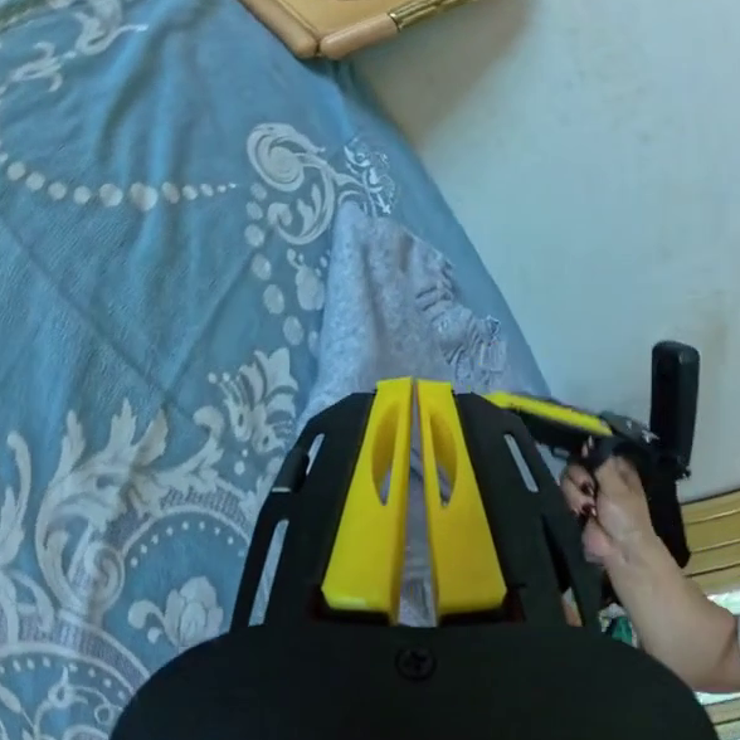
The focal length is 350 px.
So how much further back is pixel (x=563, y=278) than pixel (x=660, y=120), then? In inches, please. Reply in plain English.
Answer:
The gap is 12.6 inches.
